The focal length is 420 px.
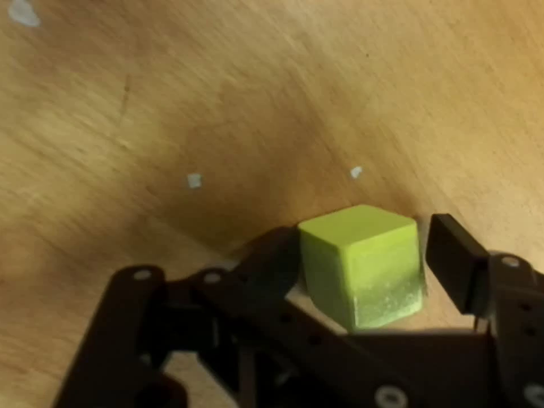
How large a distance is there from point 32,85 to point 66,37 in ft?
0.057

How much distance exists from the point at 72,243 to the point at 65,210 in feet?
0.038

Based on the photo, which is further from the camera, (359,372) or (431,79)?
(431,79)

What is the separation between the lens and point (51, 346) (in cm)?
14.9

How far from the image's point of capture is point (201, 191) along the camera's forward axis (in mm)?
148

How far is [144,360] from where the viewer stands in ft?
0.295

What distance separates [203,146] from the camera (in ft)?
0.471

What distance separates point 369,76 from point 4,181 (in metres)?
0.126

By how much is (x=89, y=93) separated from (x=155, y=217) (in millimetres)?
44

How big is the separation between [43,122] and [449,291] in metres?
0.152

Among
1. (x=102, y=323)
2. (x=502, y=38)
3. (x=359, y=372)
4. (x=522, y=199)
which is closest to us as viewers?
(x=359, y=372)

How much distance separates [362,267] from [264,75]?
0.238ft

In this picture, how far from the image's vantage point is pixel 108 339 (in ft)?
0.302

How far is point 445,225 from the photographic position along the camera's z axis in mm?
158

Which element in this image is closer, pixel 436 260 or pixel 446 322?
pixel 436 260

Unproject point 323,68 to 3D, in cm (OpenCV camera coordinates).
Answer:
(1.8, -4.8, 14.7)

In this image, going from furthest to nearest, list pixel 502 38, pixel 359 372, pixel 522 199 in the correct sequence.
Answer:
pixel 522 199 → pixel 502 38 → pixel 359 372

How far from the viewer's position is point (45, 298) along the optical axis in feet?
0.471

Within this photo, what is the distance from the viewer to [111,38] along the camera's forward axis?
0.128 meters

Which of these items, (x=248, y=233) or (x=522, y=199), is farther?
(x=522, y=199)

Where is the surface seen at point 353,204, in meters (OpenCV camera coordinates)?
(0.033, 0.000, 0.165)

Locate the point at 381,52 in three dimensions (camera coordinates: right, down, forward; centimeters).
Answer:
(4.0, -5.6, 15.1)

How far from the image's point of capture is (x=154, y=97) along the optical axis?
135 mm
